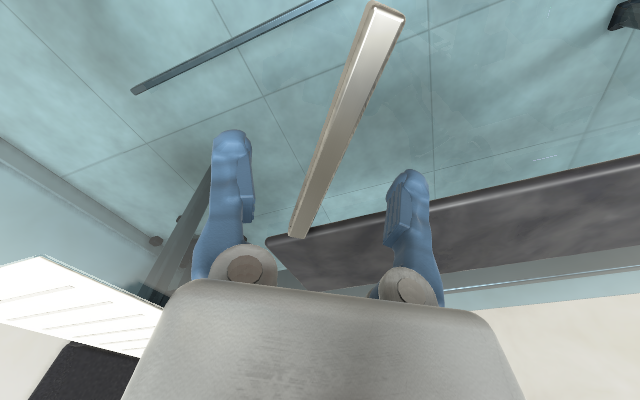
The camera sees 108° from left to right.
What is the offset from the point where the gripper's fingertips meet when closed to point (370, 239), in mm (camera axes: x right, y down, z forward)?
(47, 56, 110)

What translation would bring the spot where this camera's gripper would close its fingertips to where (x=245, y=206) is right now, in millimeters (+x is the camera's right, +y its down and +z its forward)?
(-30, 19, -35)

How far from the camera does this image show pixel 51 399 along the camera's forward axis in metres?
0.985

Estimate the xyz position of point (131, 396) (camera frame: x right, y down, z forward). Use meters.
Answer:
(-0.027, 0.028, 0.033)

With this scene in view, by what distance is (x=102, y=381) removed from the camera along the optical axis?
3.778 feet

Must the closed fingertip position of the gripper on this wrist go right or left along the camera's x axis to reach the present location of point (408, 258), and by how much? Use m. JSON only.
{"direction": "right", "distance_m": 0.030}

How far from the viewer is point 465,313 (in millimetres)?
56

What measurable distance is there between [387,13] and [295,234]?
171 mm

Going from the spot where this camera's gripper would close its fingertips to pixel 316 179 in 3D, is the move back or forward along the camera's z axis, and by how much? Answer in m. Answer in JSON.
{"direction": "forward", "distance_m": 0.049}

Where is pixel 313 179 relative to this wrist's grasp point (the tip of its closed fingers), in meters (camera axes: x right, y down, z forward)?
(-0.007, 0.002, 0.049)

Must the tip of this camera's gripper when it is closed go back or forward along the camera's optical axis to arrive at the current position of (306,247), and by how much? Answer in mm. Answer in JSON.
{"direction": "forward", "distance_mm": 121}

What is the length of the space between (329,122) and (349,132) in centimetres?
1.4

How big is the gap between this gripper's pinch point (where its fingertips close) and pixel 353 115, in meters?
0.039

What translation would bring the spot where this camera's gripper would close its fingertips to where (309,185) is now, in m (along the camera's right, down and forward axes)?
(-0.010, 0.006, 0.053)

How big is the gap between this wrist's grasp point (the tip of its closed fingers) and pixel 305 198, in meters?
0.067

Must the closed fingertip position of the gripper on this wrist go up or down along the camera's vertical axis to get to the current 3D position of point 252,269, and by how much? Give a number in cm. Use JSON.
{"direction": "down", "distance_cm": 3.6}

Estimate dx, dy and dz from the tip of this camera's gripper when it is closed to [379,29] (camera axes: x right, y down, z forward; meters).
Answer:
(0.025, -0.061, -0.015)

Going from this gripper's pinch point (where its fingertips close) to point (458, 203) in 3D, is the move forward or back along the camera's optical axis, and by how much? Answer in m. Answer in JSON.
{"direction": "forward", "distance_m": 0.074}

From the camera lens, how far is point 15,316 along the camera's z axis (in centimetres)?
43.6

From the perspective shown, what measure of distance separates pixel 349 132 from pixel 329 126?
13 millimetres
